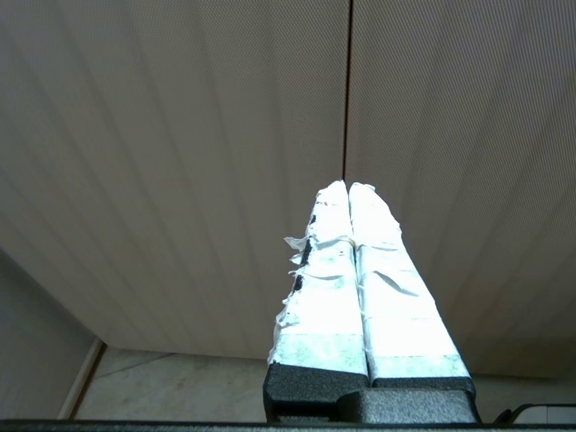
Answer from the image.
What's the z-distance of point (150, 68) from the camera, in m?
0.284 metres
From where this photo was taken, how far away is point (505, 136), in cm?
28.4 centimetres
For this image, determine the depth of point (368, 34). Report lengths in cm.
24.2 centimetres
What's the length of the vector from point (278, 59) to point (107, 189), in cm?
22.9 centimetres
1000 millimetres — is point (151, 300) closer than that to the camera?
Yes
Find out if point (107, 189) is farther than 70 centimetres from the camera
No
